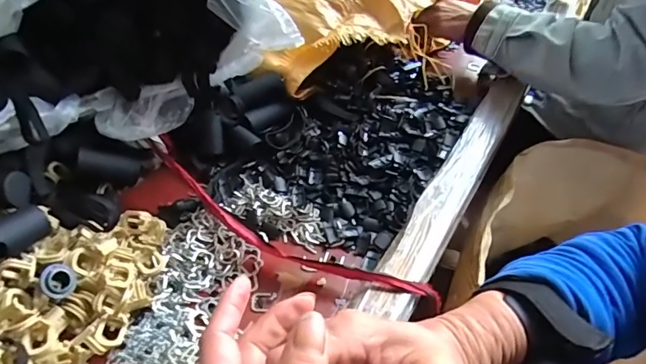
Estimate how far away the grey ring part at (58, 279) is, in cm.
36.7
